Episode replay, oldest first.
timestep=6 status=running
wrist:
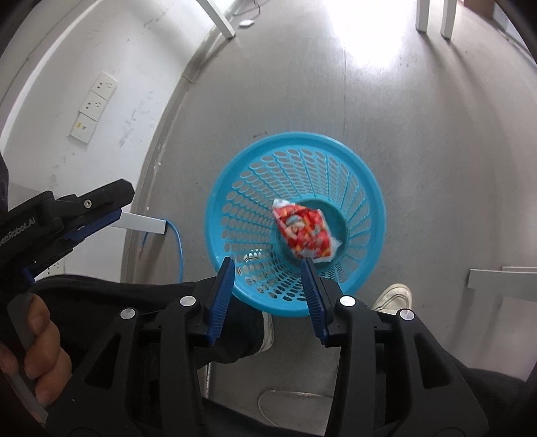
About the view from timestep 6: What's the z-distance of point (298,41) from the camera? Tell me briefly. Point (298,41) sits about 25.4 inches away.
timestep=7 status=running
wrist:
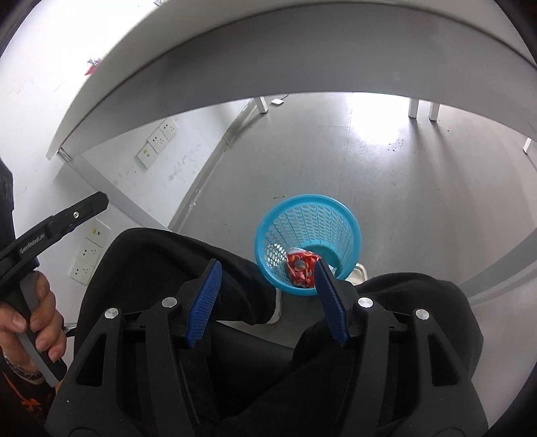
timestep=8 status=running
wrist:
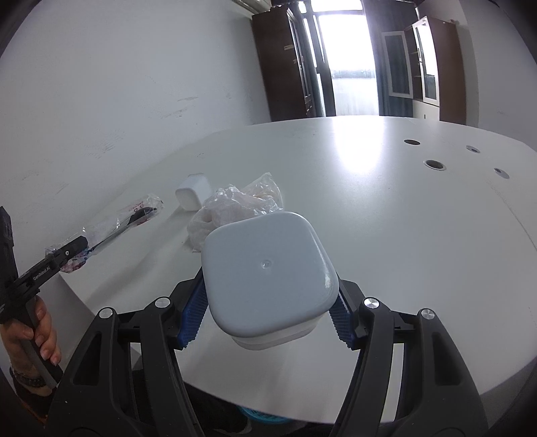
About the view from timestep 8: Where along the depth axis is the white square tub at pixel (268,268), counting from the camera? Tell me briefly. 3.6 inches from the camera.
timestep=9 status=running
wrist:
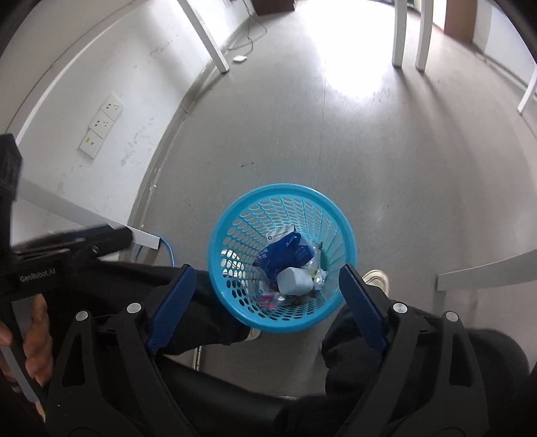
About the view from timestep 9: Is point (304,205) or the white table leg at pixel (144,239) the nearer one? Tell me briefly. Point (304,205) sits closer.
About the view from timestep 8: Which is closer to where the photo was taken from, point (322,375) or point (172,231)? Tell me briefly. Point (322,375) is nearer.
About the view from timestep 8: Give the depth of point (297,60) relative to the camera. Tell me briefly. It's about 73.2 inches away.
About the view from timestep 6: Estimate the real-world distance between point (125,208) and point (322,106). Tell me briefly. My estimate is 30.8 inches.
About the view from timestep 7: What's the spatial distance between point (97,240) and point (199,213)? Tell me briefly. 20.8 inches or so.
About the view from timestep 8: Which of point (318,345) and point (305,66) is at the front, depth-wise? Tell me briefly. Point (318,345).
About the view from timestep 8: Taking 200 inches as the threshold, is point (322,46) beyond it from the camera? no
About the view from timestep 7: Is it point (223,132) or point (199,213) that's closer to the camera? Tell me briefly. Going with point (199,213).
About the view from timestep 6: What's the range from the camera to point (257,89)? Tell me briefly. Somewhere near 25.7 inches.
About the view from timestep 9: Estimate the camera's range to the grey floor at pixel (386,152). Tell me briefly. I'd estimate 23.0 inches.
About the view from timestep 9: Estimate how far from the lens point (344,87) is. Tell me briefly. 28.5 inches from the camera.
